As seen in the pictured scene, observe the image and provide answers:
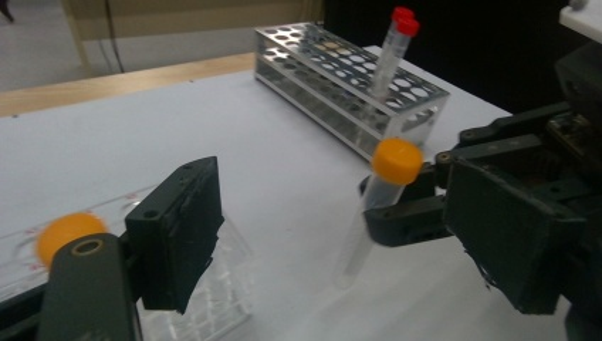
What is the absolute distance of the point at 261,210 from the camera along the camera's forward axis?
0.916ft

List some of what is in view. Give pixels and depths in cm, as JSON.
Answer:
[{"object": "held tube", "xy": [396, 162], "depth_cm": 13.1}]

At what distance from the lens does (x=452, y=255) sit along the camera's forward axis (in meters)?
0.27

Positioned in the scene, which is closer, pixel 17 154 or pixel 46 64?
pixel 17 154

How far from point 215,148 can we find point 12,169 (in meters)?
0.18

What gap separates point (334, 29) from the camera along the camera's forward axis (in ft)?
4.79

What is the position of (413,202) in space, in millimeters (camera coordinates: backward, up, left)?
(-146, -15, -54)

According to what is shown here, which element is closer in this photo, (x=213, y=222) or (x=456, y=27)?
(x=213, y=222)

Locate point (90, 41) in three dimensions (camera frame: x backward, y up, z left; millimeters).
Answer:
(-1308, 551, 902)

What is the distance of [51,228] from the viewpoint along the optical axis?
0.343ft

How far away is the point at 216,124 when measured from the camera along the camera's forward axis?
368mm

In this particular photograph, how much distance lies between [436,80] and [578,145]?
452 millimetres

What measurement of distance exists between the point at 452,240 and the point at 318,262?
0.13 meters

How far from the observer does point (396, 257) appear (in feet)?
0.85

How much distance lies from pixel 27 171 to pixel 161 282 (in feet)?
0.99

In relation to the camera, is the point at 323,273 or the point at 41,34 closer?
the point at 323,273

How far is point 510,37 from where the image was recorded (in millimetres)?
891

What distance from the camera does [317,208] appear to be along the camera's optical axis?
0.29 m
